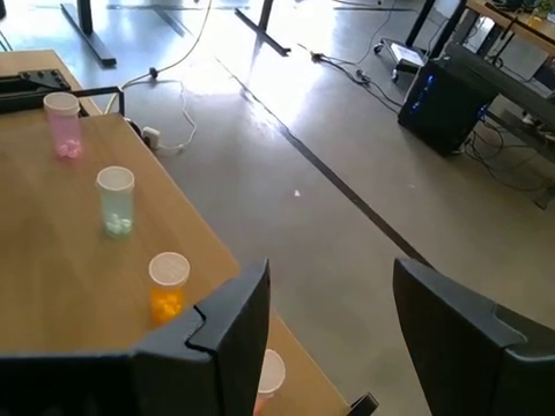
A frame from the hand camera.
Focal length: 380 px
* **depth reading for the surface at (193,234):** 35 centimeters
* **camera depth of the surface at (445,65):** 236 centimeters
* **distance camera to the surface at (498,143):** 282 centimeters
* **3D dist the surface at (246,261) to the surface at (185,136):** 83 centimeters
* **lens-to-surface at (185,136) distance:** 202 centimeters
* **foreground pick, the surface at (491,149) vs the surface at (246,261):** The surface at (246,261)
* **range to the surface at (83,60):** 227 centimeters
